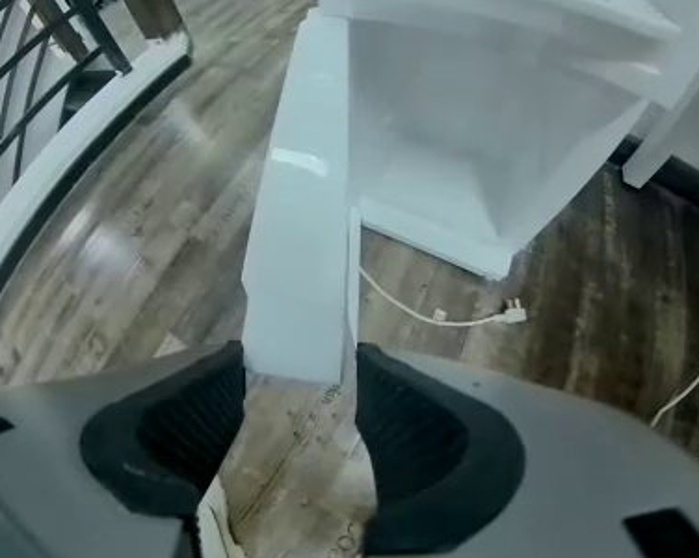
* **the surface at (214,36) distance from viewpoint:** 93.1 cm.
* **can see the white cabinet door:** Yes.
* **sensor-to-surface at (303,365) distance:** 10.5 cm.
